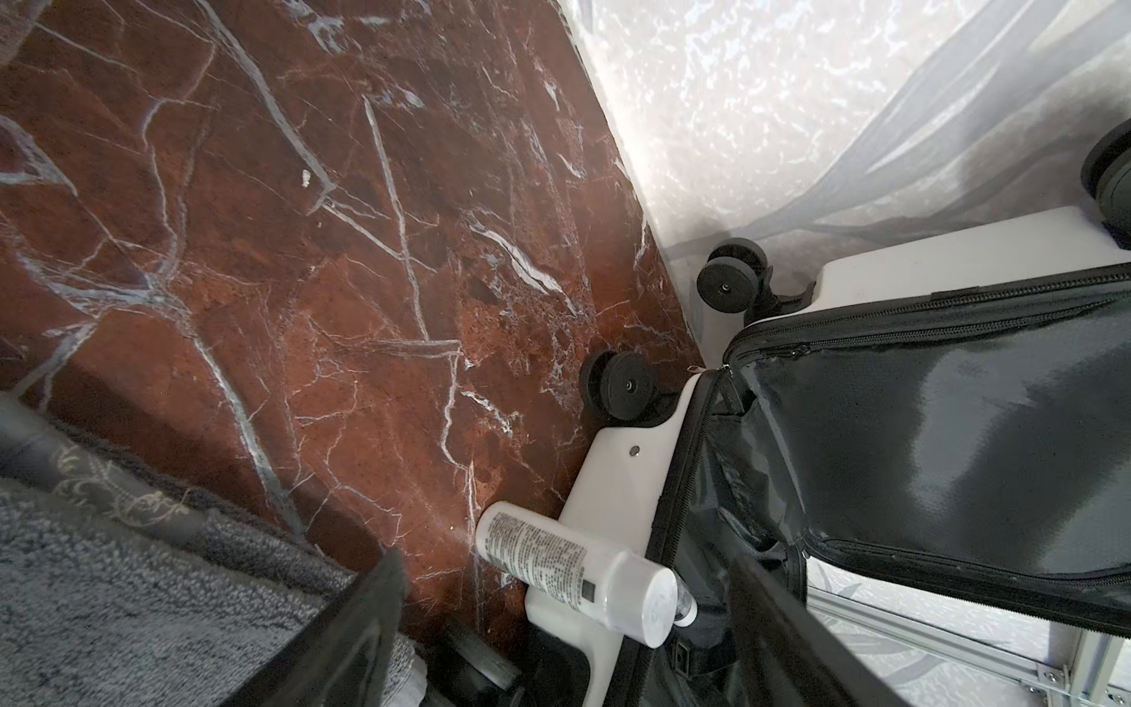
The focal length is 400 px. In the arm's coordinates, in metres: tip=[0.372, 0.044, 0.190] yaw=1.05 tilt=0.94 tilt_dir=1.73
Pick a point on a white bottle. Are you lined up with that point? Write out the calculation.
White bottle: pixel (591, 572)
Where the gripper would land, going straight down: (319, 470)
Offset right in the image ≈ 0.103 m
Offset up in the image ≈ -0.054 m
Image right, in the arm's axes = (cos(yaw), sin(yaw)) = (cos(1.05), sin(1.05)) = (0.498, 0.867)
Image up, in the arm's axes = (-sin(yaw), cos(yaw)) = (-0.867, 0.498)
Move = offset right · image right + offset up · image up = 0.103 · (0.498, 0.867) + (-0.054) · (-0.867, 0.498) = (0.098, 0.062) m
New position = tip + move = (0.372, 0.044) + (0.098, 0.062) = (0.470, 0.106) m
Distance to move = √(0.098² + 0.062²) = 0.116 m
Lined up (within 0.02 m)? 0.116 ≥ 0.02, so no
